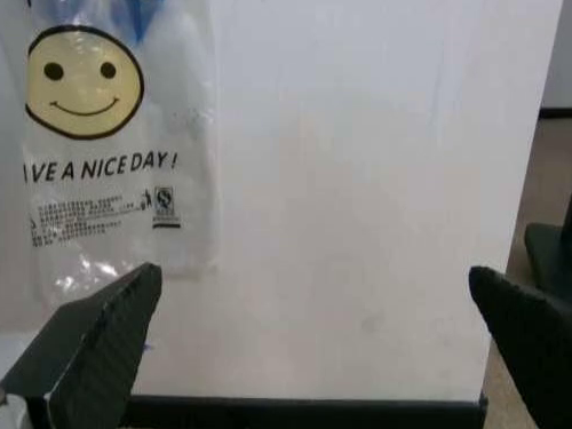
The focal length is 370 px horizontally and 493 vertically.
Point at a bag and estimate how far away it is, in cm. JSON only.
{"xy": [112, 68], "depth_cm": 41.3}
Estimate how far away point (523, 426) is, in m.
0.593
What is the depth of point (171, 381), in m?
0.581
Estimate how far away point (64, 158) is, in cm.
41.2
